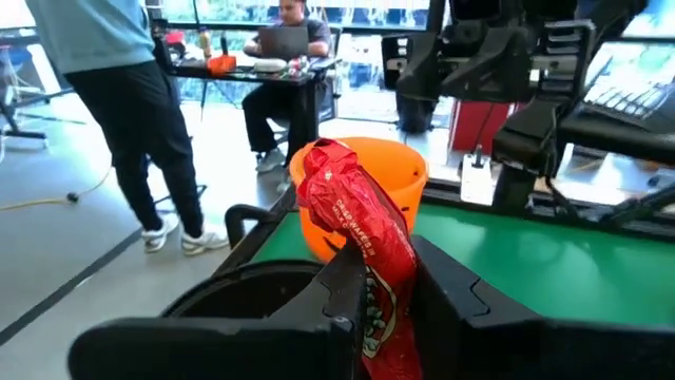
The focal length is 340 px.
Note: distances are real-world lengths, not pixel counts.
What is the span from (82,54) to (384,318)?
164.9 cm

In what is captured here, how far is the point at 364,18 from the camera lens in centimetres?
294.0

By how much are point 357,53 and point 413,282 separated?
10.978 ft

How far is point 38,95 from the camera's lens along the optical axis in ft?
11.605

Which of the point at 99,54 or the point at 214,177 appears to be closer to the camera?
the point at 99,54

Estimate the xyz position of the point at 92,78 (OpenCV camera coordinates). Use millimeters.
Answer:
(-984, -454, 1339)

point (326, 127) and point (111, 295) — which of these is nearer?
point (111, 295)

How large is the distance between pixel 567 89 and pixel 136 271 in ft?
6.306

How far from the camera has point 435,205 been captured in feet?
1.946

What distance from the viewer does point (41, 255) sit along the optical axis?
1786 mm

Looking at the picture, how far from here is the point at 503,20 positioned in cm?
29.5

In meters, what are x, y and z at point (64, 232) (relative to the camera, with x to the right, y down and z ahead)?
(-1.593, 0.227, 1.953)

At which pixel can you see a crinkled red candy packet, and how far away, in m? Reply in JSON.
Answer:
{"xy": [382, 234], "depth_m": 0.085}

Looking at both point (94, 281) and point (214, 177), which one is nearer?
point (94, 281)

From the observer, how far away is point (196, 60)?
2048mm

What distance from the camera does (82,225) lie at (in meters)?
2.013

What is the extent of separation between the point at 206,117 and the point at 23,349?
267.0cm

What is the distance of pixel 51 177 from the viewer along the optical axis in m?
2.493
